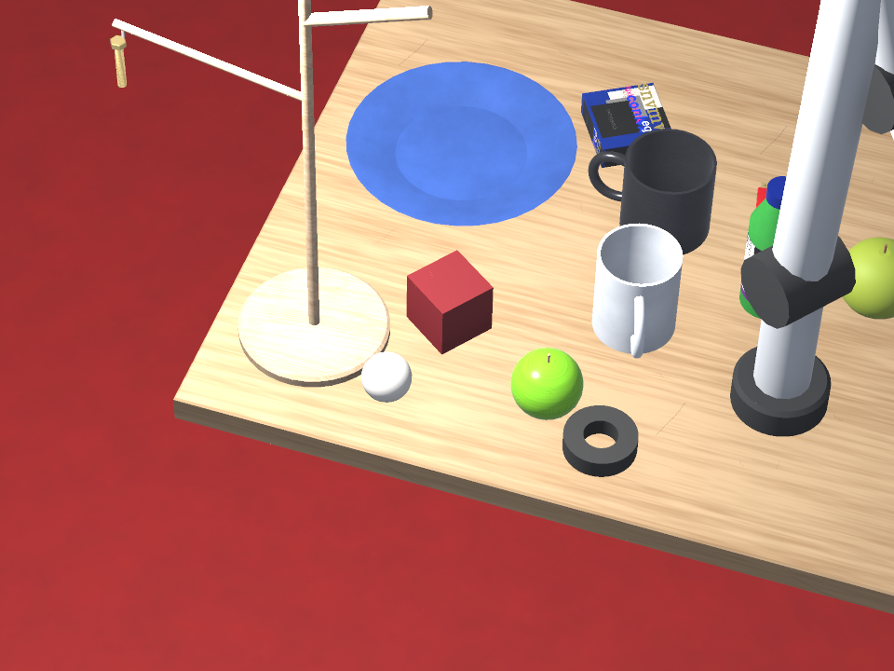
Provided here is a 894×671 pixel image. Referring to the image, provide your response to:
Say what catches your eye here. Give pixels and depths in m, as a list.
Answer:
- block (449,302): 2.686 m
- ball (386,376): 2.648 m

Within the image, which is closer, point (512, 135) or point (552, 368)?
point (552, 368)

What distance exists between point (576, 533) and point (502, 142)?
77.5 cm

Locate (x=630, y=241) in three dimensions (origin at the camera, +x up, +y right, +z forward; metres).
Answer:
(0.087, 0.171, 2.719)

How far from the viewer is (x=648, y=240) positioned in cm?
271.6

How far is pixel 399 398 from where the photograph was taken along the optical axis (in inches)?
104.92

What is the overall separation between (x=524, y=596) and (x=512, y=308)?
2.584 ft

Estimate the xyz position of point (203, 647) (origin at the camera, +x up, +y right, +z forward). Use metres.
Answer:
(-0.364, -0.285, 3.417)

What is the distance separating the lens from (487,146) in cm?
289.4

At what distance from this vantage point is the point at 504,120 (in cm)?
291.8

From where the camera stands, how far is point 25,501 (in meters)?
3.554

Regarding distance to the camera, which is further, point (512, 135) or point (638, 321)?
point (512, 135)

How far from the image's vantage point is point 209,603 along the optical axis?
345.9 centimetres

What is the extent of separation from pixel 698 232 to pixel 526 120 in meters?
0.230

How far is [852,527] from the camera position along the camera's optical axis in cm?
259.5

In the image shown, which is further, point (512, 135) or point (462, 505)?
point (462, 505)

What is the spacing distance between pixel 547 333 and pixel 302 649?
815 mm

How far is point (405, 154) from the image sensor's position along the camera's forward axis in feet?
9.467
